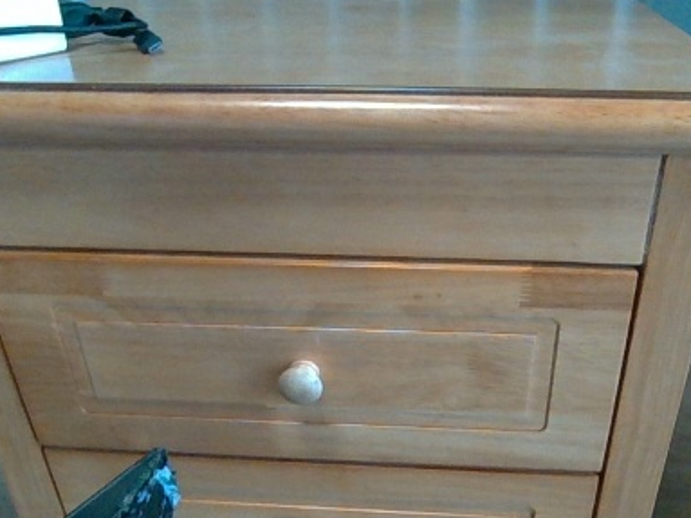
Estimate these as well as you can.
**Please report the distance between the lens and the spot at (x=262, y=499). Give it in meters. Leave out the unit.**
0.488

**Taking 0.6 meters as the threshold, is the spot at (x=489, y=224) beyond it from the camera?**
no

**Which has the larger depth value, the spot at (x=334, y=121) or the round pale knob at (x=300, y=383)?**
round pale knob at (x=300, y=383)

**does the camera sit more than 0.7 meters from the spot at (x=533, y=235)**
no

